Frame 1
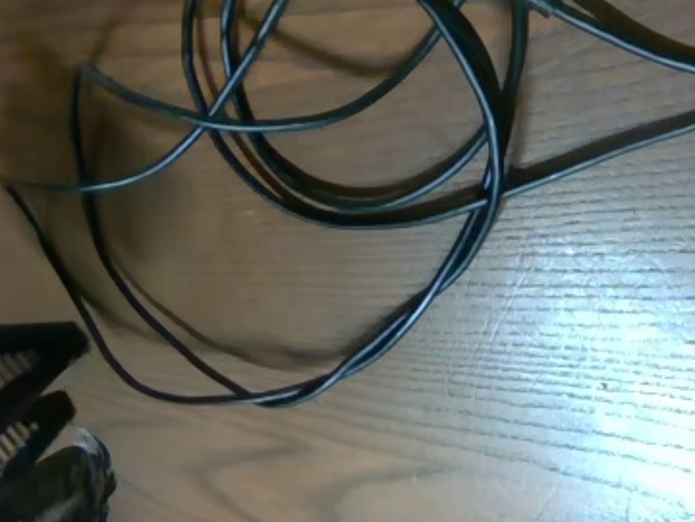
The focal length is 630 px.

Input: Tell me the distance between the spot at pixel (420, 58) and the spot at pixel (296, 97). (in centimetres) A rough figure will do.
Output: I'd say 6 centimeters.
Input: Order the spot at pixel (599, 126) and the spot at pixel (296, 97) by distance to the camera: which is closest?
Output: The spot at pixel (599, 126) is closest.
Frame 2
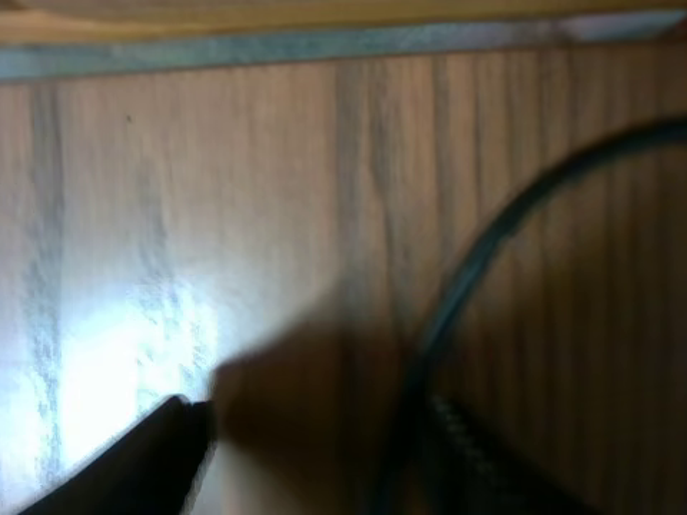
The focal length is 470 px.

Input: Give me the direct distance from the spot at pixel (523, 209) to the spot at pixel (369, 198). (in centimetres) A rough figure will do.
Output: Approximately 3 centimeters.
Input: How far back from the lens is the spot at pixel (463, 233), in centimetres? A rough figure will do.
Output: The camera is 10 centimeters from the spot at pixel (463, 233).
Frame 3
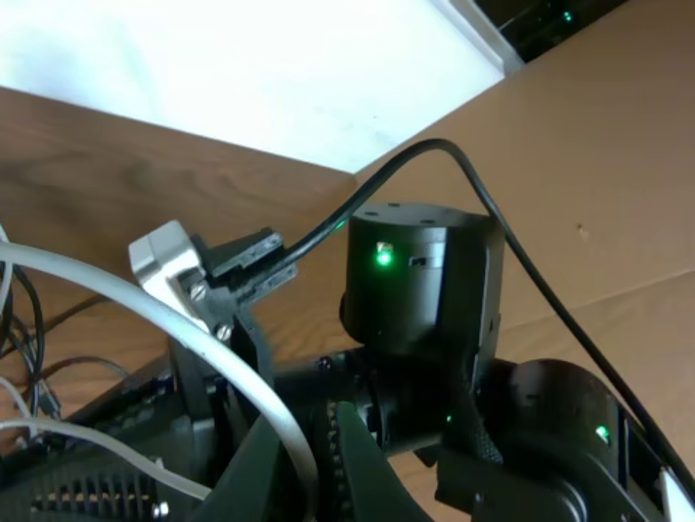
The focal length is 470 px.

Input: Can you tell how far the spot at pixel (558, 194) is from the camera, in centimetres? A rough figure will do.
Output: It's 80 centimeters away.
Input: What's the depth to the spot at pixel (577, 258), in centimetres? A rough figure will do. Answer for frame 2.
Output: The depth is 10 centimeters.
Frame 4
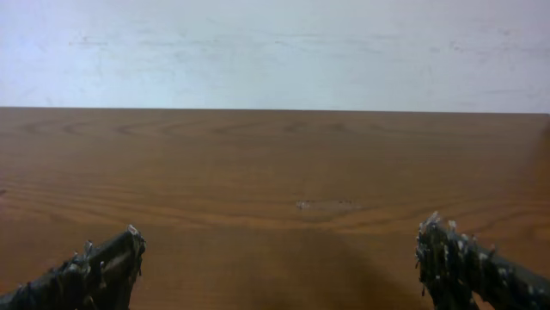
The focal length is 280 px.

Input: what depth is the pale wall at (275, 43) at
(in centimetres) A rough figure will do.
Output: It's roughly 55 centimeters from the lens.
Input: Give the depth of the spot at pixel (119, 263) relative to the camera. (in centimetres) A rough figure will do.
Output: Its depth is about 8 centimeters.
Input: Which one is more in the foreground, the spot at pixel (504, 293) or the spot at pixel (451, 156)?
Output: The spot at pixel (504, 293), by the look of it.
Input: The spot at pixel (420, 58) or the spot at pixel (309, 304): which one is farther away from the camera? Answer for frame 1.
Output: That's the spot at pixel (309, 304).
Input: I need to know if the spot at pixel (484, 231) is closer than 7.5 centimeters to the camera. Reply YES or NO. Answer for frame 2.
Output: NO
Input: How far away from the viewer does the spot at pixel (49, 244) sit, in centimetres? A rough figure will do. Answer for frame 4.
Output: Its depth is about 31 centimeters.
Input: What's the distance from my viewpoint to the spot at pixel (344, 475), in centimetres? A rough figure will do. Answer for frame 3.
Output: Looks like 7 centimeters.
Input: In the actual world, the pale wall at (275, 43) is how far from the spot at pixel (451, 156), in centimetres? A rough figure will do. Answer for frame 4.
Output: Roughly 37 centimeters.
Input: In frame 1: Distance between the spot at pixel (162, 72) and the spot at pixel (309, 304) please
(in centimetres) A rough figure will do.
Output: The distance is about 12 centimeters.
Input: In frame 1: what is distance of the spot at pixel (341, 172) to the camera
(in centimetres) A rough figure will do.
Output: Roughly 26 centimeters from the viewpoint.
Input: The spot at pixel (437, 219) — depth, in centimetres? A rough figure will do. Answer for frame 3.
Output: 22 centimeters, roughly.
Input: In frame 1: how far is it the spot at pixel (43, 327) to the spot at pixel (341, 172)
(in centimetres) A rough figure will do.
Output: Approximately 17 centimeters.
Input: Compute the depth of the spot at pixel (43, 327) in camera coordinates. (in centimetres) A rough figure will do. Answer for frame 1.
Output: About 31 centimeters.
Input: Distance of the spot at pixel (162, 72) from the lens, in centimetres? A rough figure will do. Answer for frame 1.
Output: 29 centimeters.
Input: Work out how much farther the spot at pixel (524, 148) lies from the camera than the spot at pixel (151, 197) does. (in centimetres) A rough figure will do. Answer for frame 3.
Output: My estimate is 25 centimeters.
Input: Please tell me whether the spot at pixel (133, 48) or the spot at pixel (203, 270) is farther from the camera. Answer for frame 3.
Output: Farther: the spot at pixel (133, 48)
